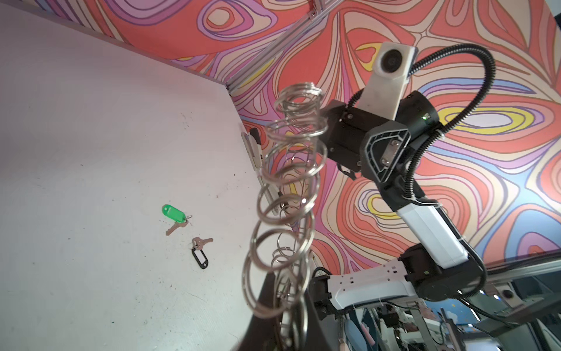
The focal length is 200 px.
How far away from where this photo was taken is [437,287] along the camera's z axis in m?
0.399

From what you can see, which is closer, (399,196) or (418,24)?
(399,196)

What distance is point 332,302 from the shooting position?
19.69 inches

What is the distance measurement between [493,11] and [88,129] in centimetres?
103.0

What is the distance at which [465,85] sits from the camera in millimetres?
607

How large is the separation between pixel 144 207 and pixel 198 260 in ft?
0.459

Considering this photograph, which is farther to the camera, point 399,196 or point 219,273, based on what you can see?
point 219,273

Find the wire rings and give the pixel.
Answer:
(282,194)

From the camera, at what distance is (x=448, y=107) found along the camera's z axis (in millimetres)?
629

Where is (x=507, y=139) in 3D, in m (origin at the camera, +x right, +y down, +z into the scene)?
(0.681, -0.095, 0.591)

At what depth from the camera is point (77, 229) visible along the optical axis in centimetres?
26.9

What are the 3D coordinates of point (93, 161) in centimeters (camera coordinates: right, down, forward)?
(-30.4, -1.7, 31.7)

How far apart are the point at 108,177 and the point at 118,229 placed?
8.5 centimetres

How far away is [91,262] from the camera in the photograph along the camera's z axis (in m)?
0.268

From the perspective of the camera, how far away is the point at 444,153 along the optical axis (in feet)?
2.136

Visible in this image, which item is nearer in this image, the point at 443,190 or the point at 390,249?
the point at 443,190

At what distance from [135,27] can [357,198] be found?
0.830 metres

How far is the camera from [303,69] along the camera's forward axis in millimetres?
777
